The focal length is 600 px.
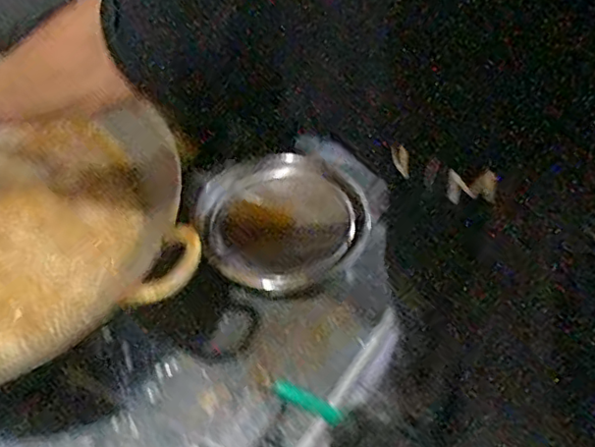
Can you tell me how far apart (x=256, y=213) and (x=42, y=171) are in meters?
0.317

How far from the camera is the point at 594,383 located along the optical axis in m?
0.344

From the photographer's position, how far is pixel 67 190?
2.273ft

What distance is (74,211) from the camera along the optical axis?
2.171ft

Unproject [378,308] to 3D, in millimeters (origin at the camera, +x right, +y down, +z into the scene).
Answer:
(110, 116, 818)

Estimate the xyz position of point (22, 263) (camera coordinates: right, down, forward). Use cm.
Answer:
(-28.3, 4.2, 60.6)

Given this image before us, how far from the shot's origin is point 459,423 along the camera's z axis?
376 mm

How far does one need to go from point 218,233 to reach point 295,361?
222 millimetres

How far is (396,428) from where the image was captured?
0.404 metres

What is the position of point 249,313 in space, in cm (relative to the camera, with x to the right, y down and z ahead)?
(-6.6, 12.5, 82.5)

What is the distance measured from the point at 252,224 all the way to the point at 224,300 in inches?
4.81

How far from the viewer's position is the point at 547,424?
1.136 ft

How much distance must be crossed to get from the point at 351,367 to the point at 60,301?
0.385 metres

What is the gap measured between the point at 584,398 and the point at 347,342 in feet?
1.552

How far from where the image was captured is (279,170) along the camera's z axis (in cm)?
91.6

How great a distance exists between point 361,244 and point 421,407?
18.17 inches

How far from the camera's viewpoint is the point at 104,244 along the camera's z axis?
633 millimetres

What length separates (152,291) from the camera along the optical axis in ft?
1.694
